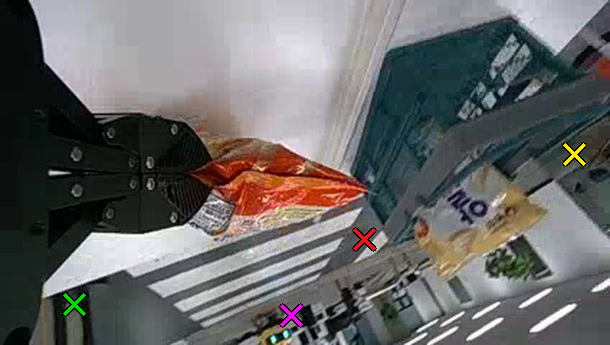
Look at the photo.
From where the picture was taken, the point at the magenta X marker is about 837 centimeters away.
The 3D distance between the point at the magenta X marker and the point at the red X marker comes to 463 centimeters.
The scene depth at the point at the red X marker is 495 centimeters.
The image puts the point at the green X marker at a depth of 230 centimeters.
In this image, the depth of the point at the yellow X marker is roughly 710 centimeters.
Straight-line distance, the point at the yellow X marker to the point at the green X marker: 928 centimeters.
